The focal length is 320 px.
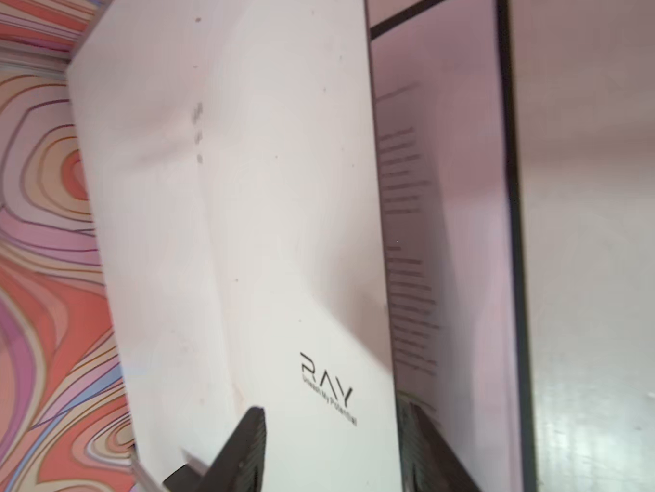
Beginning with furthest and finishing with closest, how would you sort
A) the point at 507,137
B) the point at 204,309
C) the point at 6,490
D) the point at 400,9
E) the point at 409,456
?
1. the point at 6,490
2. the point at 204,309
3. the point at 400,9
4. the point at 507,137
5. the point at 409,456

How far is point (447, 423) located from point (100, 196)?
1.977 ft

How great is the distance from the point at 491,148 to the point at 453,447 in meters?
0.156

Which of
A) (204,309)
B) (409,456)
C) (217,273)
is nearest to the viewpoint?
(409,456)

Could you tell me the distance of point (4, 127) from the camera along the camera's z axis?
0.553 m

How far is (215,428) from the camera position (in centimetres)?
38.9

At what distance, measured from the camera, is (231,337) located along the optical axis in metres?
0.316

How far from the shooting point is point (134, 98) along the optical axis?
15.53 inches

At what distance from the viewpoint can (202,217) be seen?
1.065 feet

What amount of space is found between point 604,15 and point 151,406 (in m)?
0.672

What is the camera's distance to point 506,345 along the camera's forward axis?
160 millimetres

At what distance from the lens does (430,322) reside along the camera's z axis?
0.603 feet

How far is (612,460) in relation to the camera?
0.140m

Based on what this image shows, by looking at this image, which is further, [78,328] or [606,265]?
[78,328]

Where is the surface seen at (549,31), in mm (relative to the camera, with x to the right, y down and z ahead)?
(90, -81, 129)

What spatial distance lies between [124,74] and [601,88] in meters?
0.480

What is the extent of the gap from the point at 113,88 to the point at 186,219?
9.17 inches

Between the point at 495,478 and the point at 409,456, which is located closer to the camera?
the point at 409,456

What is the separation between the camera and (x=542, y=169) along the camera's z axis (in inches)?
5.45

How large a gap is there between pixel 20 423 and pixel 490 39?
84.5 centimetres

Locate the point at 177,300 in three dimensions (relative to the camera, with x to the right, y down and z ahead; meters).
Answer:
(-0.184, 0.063, 0.401)

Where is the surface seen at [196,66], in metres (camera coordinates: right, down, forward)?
(-0.121, -0.155, 0.297)

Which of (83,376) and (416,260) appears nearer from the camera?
(416,260)
